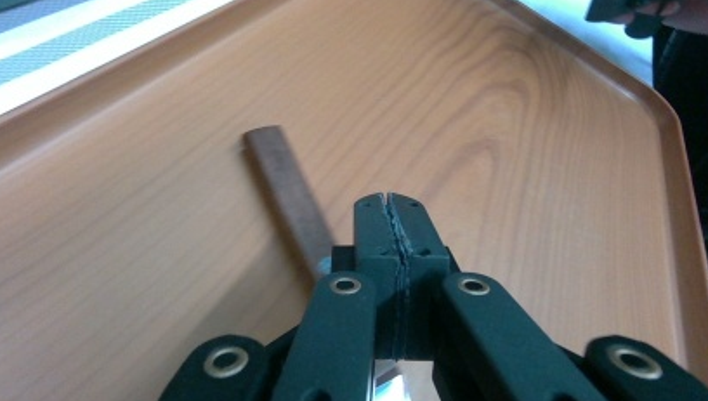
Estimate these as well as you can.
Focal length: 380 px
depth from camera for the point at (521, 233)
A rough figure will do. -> Around 175 millimetres.
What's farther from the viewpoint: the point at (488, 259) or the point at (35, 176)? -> The point at (488, 259).
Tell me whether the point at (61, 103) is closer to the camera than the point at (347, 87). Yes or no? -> Yes.
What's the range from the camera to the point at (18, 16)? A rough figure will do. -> Around 150 millimetres.
